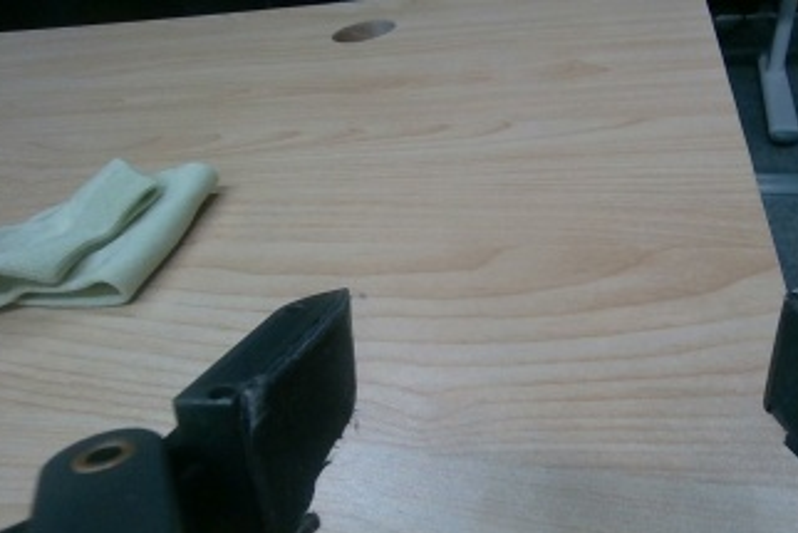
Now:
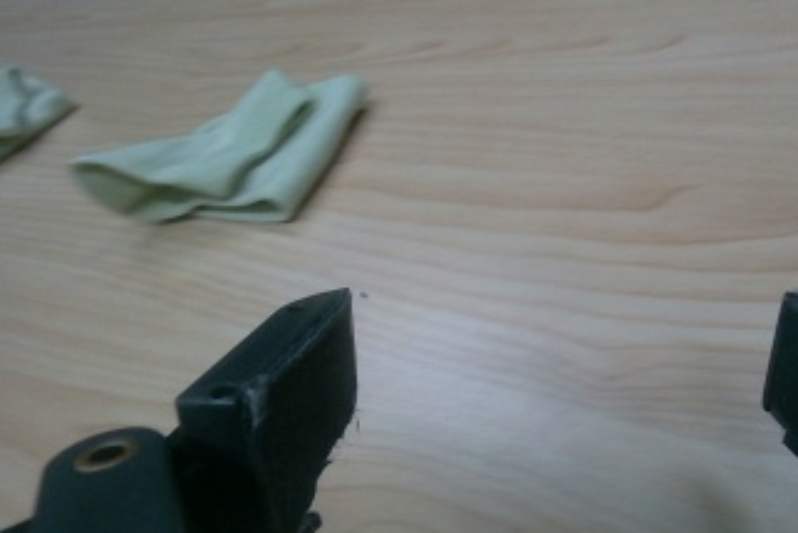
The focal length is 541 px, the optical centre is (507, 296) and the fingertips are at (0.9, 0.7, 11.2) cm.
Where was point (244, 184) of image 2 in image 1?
[78, 269]
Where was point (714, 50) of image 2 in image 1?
[535, 134]
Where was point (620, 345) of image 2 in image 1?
[443, 389]
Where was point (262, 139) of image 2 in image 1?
[103, 225]
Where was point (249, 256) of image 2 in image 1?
[79, 341]
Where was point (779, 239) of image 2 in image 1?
[584, 285]
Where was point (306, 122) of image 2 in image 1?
[152, 208]
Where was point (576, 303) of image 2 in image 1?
[405, 355]
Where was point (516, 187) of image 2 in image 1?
[357, 256]
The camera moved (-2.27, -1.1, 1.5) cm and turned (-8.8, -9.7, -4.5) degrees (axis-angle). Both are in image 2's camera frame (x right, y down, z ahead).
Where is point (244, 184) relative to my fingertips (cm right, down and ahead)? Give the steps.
In image 1: (78, 269)
Lens distortion: small, but the point shifts too little to triangulate reliably
Depth ≈ 21.4 cm
Right of the camera = (x - centre x) × depth / focal length = (244 - 507) × 21.4 / 541 = -10.4 cm
Down from the camera = (y - centre y) × depth / focal length = (184 - 296) × 21.4 / 541 = -4.4 cm
From the fingertips = (right, down, depth) - fingertips = (-10.4, -4.4, 21.4) - (0.9, 0.7, 11.2) = (-11.3, -5.1, 10.2) cm
Between the fingers? no
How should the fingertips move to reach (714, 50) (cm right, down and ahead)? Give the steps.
In image 1: (535, 134)
Lens distortion: small
Without the rotation = (535, 134) rotated by (8.8, 9.7, 4.5) degrees = (651, 39)
Parallax in x = 651 - 714 = -63 px
Pixels from centre = 651 - 507 = 144 px
Depth = (focal length × move right - pixels from centre × move ahead) / parallax = (541 × (-2.27) - 144 × 1.5) / (-63) = (-1228.07 - 216) / (-63) = -1444.07 / (-63) = 22.9 cm
Right of the camera ≈ 8.9 cm
Down from the camera ≈ -10.6 cm
From the fingertips = (right, down, depth) - fingertips = (8.9, -10.6, 22.9) - (0.9, 0.7, 11.2) = (8.0, -11.3, 11.7) cm
Between the fingers? no
